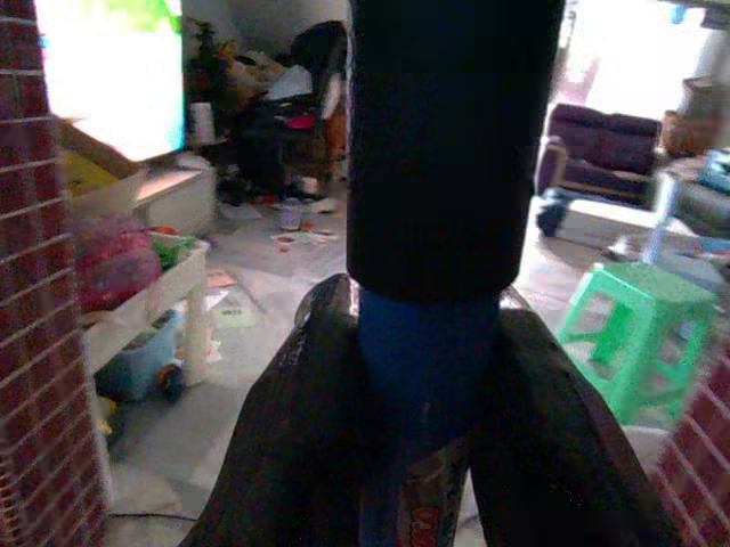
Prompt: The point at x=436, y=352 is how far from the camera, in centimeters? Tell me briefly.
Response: The point at x=436, y=352 appears at a camera distance of 6cm.

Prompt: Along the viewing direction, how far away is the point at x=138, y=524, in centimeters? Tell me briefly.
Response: From the viewpoint of this photo, the point at x=138, y=524 is 88cm away.

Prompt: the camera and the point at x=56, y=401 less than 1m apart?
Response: yes

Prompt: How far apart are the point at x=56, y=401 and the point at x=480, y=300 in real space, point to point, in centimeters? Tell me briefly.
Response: Straight-line distance, the point at x=56, y=401 to the point at x=480, y=300: 76cm.

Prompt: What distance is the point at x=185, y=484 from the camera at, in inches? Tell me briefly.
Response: The estimated depth of the point at x=185, y=484 from the camera is 38in.

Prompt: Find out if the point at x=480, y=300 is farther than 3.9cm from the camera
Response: yes

